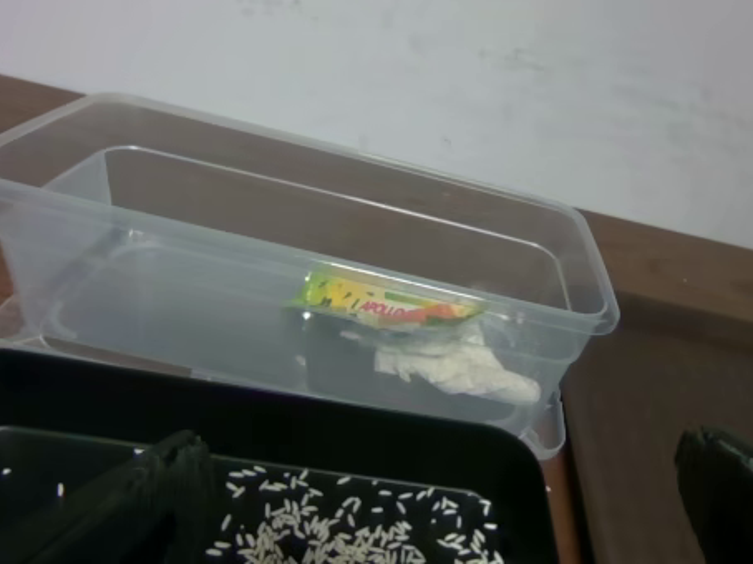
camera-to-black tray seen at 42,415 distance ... 24.4 cm
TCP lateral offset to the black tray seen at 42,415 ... 18.3 cm left
